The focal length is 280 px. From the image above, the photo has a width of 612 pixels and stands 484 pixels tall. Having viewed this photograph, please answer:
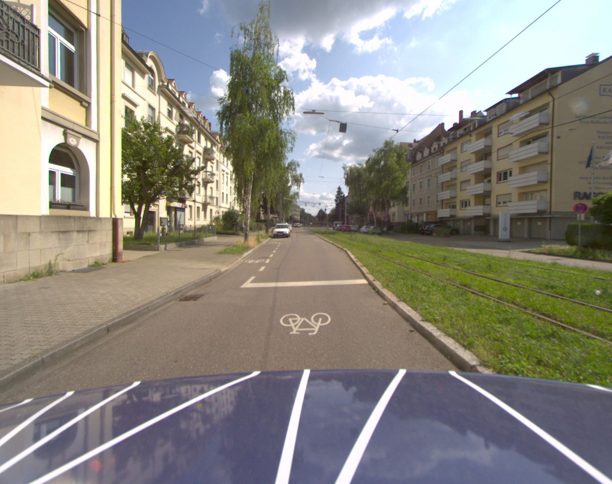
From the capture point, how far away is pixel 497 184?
34092mm

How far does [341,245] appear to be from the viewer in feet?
59.7

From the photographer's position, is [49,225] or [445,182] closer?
[49,225]

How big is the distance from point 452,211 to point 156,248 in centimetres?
4174

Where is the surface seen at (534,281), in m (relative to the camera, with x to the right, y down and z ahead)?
(6.17, 1.04, 7.66)

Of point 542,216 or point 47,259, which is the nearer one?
point 47,259

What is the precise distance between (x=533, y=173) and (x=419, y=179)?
28.6 meters

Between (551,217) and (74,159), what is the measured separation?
117 feet

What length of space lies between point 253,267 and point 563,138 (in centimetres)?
3203

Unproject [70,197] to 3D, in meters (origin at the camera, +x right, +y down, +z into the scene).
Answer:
(-7.23, -1.38, 8.68)

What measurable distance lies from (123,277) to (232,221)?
2785cm

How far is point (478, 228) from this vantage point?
38.4 m

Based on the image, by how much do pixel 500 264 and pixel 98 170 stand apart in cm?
1492

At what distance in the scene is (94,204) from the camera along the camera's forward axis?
29.7 feet

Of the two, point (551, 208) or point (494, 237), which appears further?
point (494, 237)

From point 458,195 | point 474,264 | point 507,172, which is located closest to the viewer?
point 474,264

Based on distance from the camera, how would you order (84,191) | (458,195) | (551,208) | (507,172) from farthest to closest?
1. (458,195)
2. (507,172)
3. (551,208)
4. (84,191)

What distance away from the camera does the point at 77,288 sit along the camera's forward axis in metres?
6.79

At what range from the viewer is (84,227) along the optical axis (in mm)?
8463

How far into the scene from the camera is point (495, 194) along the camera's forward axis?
34501 mm

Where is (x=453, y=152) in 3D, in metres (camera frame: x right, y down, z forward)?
(22.39, -13.50, 42.12)

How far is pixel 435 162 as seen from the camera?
49.0 m

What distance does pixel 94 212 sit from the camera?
909cm
